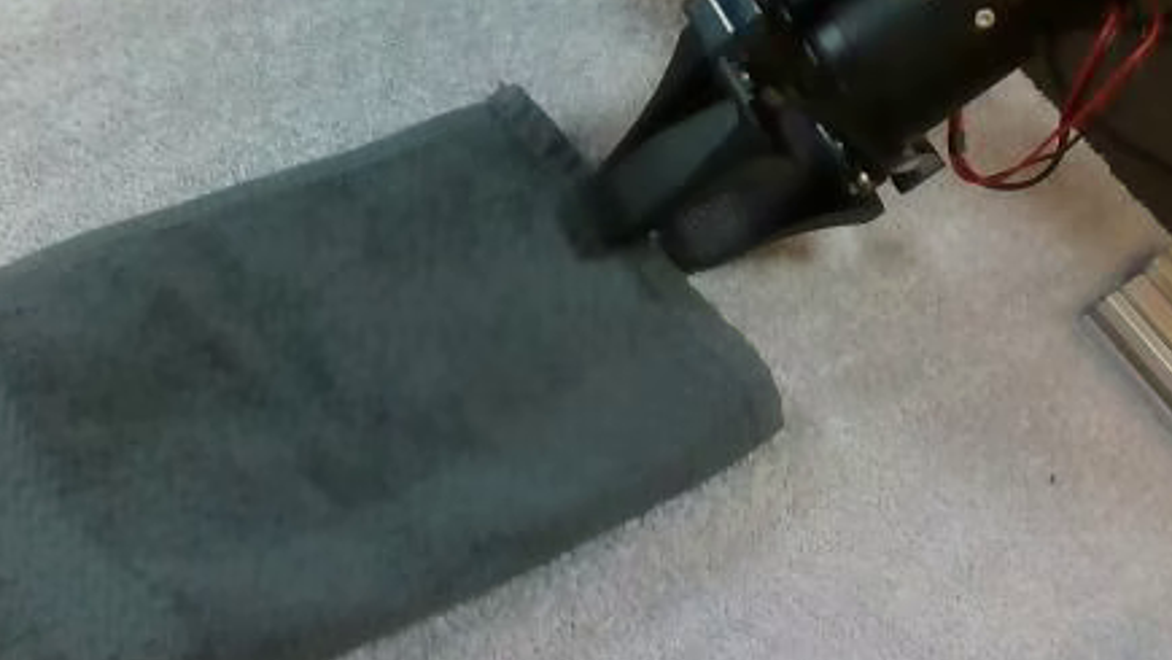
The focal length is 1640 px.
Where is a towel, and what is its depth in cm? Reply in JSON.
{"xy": [60, 499], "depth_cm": 40.1}
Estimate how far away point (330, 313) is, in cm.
46.1
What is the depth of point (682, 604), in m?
0.471
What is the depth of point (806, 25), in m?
0.481
